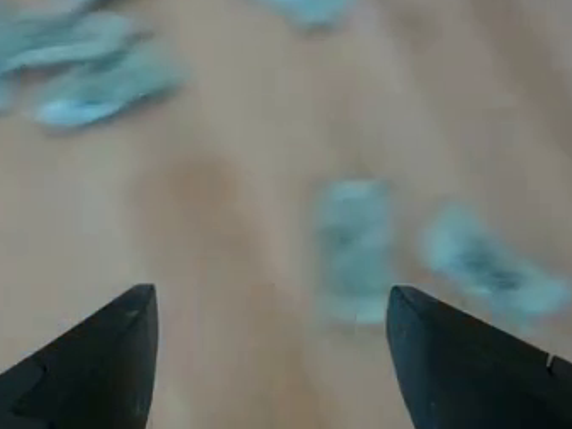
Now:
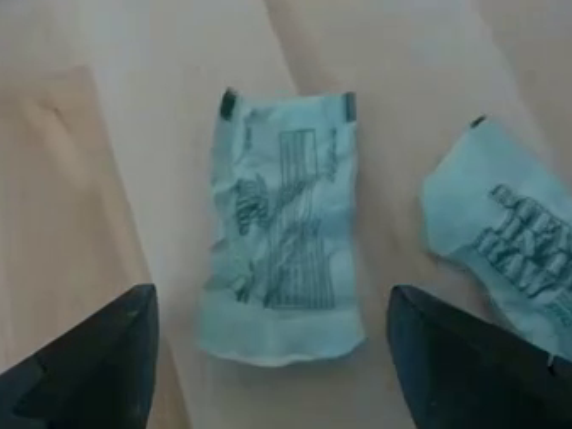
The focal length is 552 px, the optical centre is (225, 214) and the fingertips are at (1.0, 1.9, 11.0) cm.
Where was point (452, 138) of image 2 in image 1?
[434, 207]
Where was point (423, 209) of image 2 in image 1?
[424, 245]
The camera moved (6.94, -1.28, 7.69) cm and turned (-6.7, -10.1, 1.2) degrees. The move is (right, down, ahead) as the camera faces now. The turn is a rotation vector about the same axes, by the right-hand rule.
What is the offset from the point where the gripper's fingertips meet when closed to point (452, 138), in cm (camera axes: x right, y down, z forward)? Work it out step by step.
Same point in image 1: (434, 207)
Lens distortion: small
Without the rotation = (434, 207) rotated by (6.7, 10.1, -1.2) degrees = (556, 132)
Parallax in x = 556 − 452 = 104 px
Pixels from centre = 556 − 225 = 331 px
Depth = (focal length × move right − pixels from centre × move ahead) / parallax = (552 × 6.94 − 331 × 7.69) / 104 = (3830.88 − 2545.39) / 104 = 1285.49 / 104 = 12.4 cm
Right of the camera = (x − centre x) × depth / focal length = (452 − 225) × 12.4 / 552 = 5.1 cm
Down from the camera = (y − centre y) × depth / focal length = (138 − 214) × 12.4 / 552 = -1.7 cm
From the fingertips = (right, down, depth) − fingertips = (5.1, -1.7, 12.4) − (1.0, 1.9, 11.0) = (4.1, -3.6, 1.4) cm
Is that point where the fingertips would close? no
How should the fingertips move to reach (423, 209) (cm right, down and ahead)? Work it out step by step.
Same point in image 1: (424, 245)
Lens distortion: small
Without the rotation = (424, 245) rotated by (6.7, 10.1, -1.2) degrees = (543, 174)
Parallax in x = 543 − 423 = 120 px
Pixels from centre = 543 − 225 = 318 px
Depth = (focal length × move right − pixels from centre × move ahead) / parallax = (552 × 6.94 − 318 × 7.69) / 120 = (3830.88 − 2445.42) / 120 = 1385.46 / 120 = 11.5 cm
Right of the camera = (x − centre x) × depth / focal length = (423 − 225) × 11.5 / 552 = 4.1 cm
Down from the camera = (y − centre y) × depth / focal length = (209 − 214) × 11.5 / 552 = -0.1 cm
From the fingertips = (right, down, depth) − fingertips = (4.1, -0.1, 11.5) − (1.0, 1.9, 11.0) = (3.1, -2.0, 0.5) cm
Is that point where the fingertips would close? maybe
